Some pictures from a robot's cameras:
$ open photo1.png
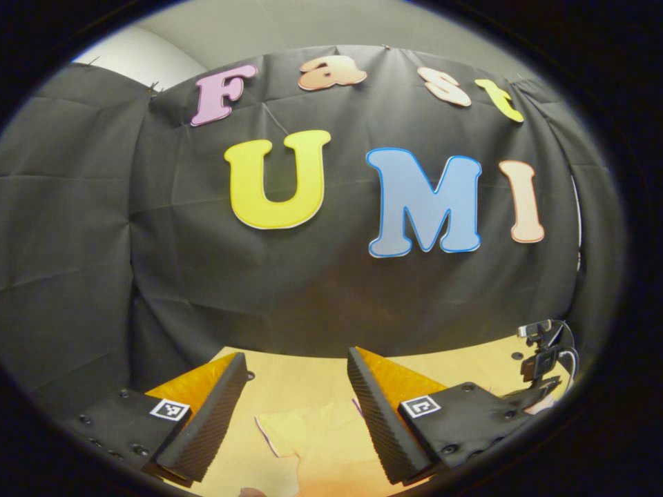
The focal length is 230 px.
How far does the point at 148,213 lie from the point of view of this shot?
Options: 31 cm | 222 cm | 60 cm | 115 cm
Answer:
60 cm
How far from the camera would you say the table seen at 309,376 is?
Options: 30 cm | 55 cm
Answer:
55 cm
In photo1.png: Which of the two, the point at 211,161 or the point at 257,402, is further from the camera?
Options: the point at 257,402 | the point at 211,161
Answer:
the point at 211,161
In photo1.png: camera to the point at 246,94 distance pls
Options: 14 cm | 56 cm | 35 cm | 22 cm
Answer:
56 cm
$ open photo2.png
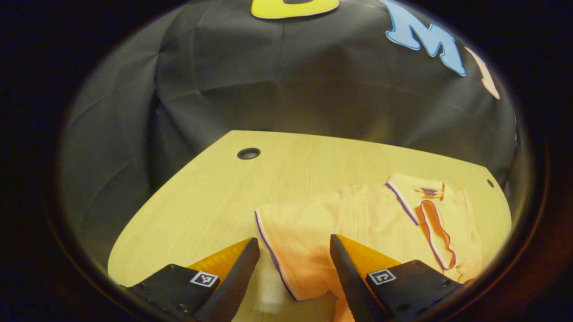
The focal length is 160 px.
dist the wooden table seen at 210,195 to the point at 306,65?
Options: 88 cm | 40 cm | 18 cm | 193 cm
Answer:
40 cm
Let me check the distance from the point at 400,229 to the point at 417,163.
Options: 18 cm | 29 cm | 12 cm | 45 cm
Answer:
29 cm
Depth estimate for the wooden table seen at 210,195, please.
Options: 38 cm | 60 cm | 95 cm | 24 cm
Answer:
24 cm
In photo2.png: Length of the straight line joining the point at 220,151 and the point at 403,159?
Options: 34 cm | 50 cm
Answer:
50 cm
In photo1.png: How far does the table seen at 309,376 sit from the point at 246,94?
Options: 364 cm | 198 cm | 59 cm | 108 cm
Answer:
108 cm
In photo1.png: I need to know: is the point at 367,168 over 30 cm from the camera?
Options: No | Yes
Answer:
Yes
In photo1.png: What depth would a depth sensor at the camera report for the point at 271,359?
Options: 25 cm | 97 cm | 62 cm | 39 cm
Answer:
62 cm
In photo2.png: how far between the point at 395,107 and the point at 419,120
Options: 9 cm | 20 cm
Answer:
9 cm
